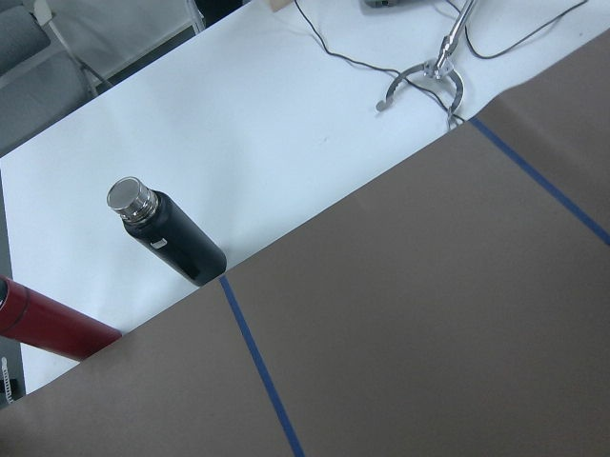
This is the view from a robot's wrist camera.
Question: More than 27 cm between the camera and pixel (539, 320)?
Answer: yes

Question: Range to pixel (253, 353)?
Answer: 46.6 cm

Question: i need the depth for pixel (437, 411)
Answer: 39.4 cm

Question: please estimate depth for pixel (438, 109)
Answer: 67.3 cm

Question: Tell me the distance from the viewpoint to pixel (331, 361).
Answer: 44.0 cm

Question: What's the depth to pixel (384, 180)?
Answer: 52.4 cm

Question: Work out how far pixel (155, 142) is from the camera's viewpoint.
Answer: 79.9 cm

